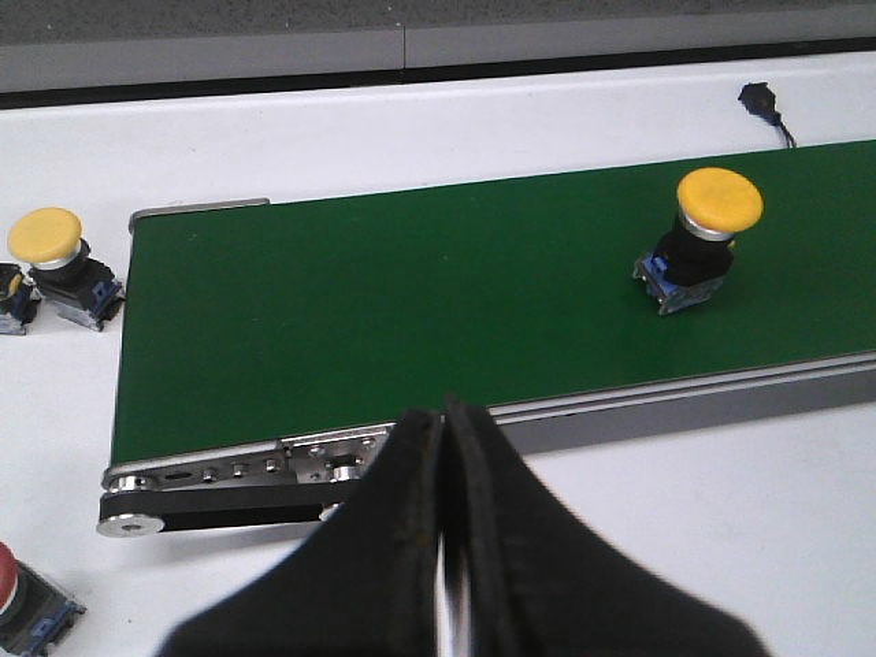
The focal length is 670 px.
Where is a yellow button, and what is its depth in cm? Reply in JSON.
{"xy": [722, 201], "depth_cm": 30.9}
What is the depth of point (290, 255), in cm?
37.6
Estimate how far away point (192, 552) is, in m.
0.351
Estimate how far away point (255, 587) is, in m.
0.064
